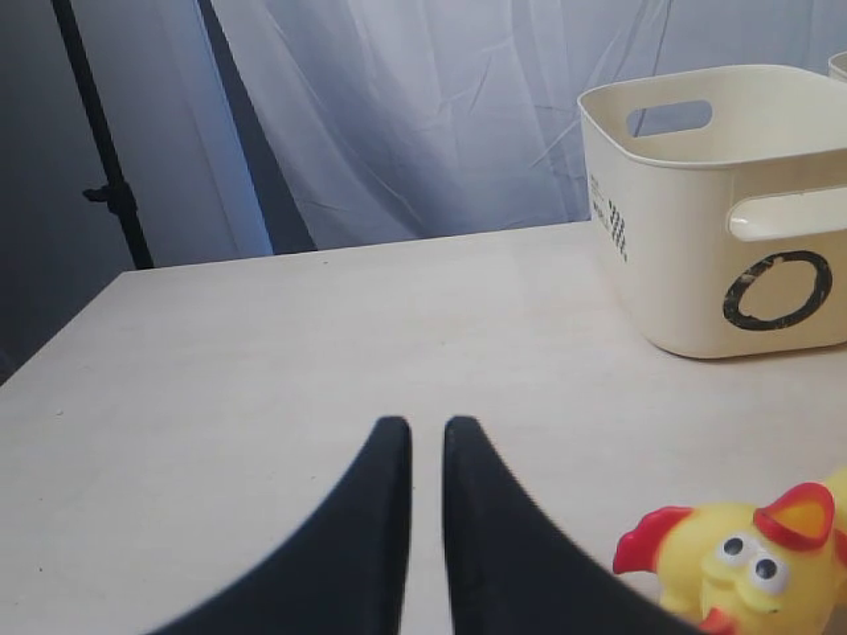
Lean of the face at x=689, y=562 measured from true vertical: 29 deg
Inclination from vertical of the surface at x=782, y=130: 11 deg
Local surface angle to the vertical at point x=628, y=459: 90 deg
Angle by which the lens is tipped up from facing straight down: 60 deg
